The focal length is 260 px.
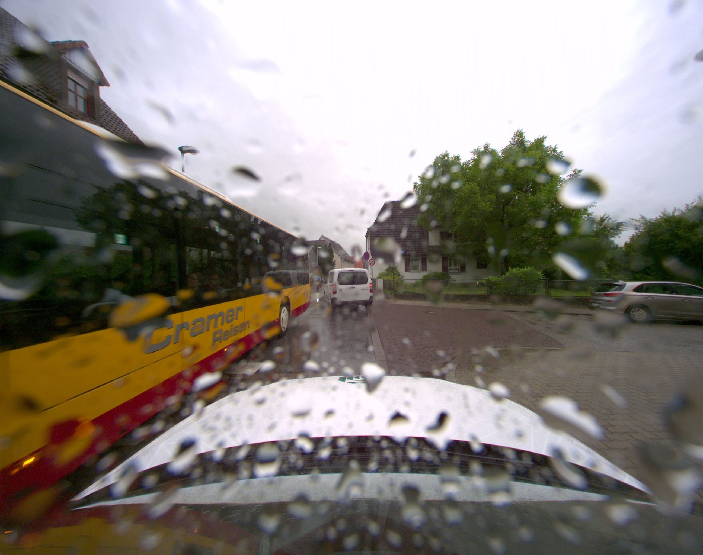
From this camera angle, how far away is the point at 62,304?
67.3 inches

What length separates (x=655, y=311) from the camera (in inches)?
351

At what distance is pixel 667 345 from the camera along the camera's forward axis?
621cm

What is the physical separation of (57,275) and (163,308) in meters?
1.10

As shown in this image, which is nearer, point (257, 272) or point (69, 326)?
point (69, 326)

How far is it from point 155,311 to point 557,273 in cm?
2727

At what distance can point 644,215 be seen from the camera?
16190 mm

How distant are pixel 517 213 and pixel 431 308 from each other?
11.7m

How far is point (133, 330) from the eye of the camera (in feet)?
7.41

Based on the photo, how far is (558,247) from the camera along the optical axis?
1917cm

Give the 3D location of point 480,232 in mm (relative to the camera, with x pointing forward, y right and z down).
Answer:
(20494, 9680, -3339)

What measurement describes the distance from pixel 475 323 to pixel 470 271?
17.9m

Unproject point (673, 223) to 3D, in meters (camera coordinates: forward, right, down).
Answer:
(13.99, 16.88, -2.76)

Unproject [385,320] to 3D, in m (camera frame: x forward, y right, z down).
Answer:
(8.67, 0.96, 1.47)

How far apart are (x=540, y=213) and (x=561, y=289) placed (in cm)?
780

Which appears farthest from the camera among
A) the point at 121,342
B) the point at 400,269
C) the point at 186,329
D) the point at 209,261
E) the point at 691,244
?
the point at 400,269

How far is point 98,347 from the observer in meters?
1.95

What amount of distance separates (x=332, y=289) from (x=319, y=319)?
2133 mm

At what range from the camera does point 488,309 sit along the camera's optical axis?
12181 mm

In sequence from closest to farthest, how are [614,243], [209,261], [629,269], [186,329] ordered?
1. [186,329]
2. [209,261]
3. [629,269]
4. [614,243]

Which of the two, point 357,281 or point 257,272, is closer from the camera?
point 257,272

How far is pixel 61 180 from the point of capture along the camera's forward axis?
1742mm

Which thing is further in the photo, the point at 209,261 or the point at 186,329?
the point at 209,261
